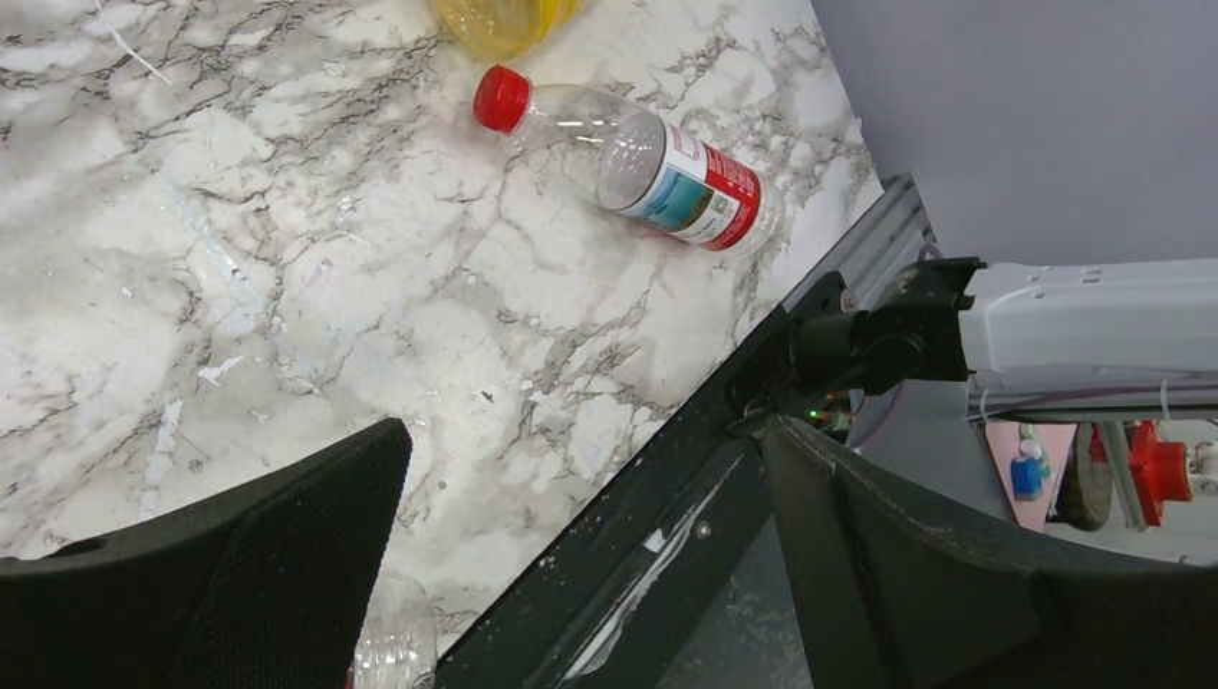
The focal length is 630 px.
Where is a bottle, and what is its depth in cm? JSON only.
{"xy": [637, 165], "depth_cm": 36.8}
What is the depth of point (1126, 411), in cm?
63.8
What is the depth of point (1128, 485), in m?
1.168
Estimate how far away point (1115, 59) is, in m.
0.532
